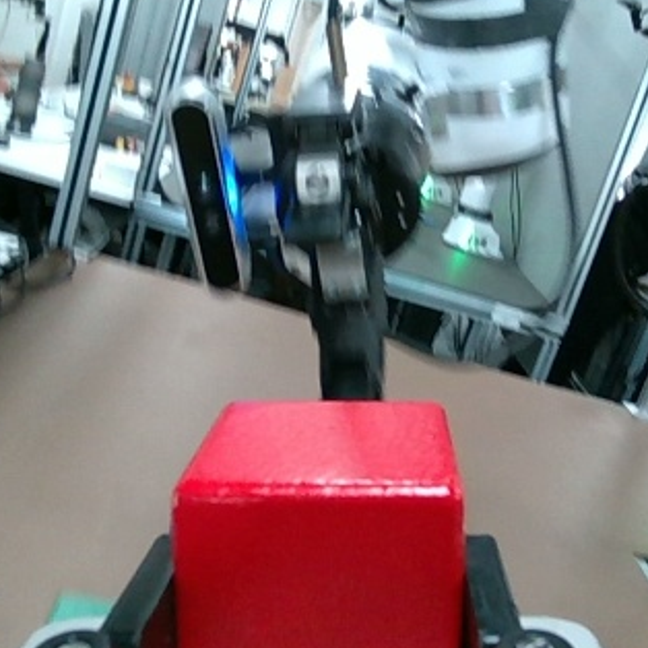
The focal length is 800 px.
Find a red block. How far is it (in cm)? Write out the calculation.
Position in the image: (318, 512)
Edge pixels: (176, 575), (463, 575)
Span in pixels = 463 - 176 = 287 px
True span ≈ 4.9 cm
Depth = focal length * true span / span in pixels = 800 * 4.9 / 287 = 13.7 cm
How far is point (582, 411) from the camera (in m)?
1.534
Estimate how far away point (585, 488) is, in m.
1.186
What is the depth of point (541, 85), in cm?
52.3
